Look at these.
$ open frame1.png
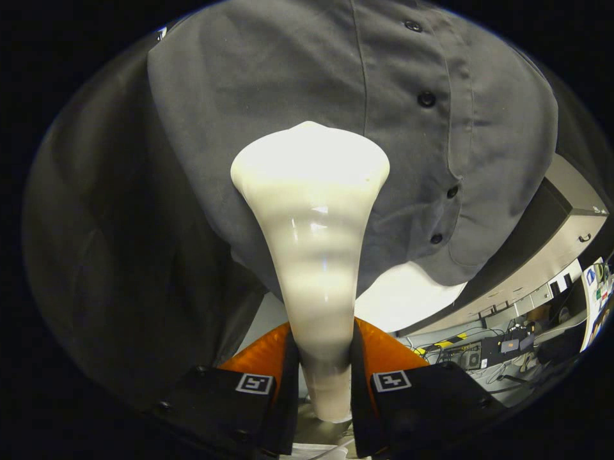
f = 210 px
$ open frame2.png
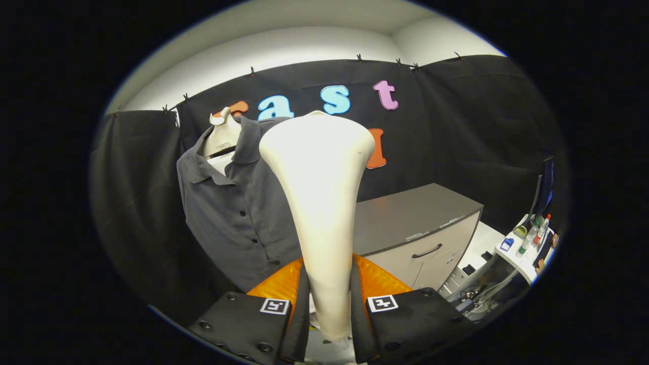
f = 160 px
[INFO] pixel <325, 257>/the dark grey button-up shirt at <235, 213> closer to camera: Pixel <325, 257>
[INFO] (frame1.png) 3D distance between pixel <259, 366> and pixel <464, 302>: 636 millimeters
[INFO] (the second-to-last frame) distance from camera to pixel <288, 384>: 63 millimeters
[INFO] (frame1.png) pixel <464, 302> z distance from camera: 443 millimeters
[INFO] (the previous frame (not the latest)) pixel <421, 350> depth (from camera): 887 millimeters
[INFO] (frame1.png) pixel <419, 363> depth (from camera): 67 millimeters
